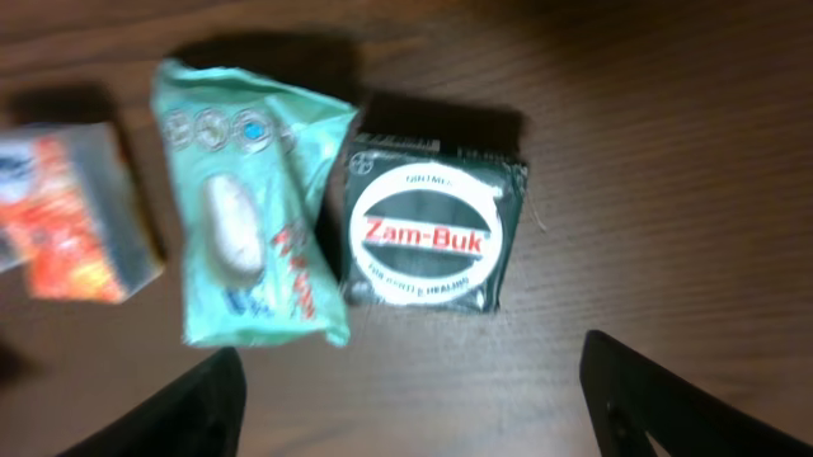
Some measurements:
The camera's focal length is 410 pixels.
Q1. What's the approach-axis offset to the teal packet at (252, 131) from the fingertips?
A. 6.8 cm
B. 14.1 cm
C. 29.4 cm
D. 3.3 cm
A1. A.

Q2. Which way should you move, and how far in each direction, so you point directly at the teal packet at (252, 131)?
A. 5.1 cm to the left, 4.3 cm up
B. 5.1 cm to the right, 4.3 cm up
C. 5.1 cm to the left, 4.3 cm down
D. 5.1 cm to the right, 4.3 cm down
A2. A.

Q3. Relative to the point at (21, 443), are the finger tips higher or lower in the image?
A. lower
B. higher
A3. B.

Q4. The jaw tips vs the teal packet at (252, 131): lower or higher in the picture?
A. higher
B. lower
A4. B.

